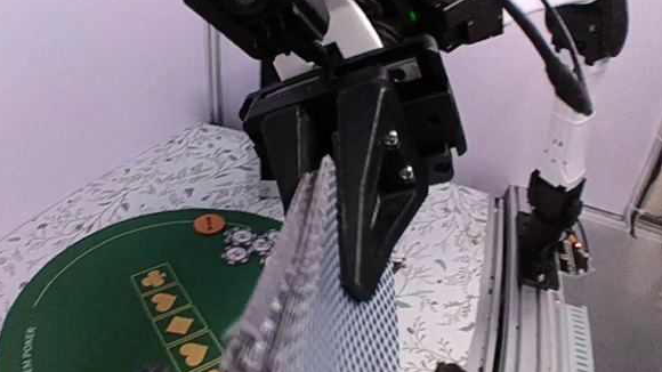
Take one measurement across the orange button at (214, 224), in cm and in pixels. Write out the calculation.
True span ≈ 5.2 cm
Endpoints: (193, 224), (226, 224)
Span in the image = 226 − 193 = 33 px
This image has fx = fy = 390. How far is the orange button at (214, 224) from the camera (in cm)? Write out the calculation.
Depth = focal length × true span / span in the image = 390 × 5.2 / 33 = 61.5 cm
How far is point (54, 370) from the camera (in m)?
0.342
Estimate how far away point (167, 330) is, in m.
0.412
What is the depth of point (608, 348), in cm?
37.5
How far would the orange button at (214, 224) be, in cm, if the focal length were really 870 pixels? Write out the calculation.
Depth = focal length × true span / span in the image = 870 × 5.2 / 33 = 137.1 cm
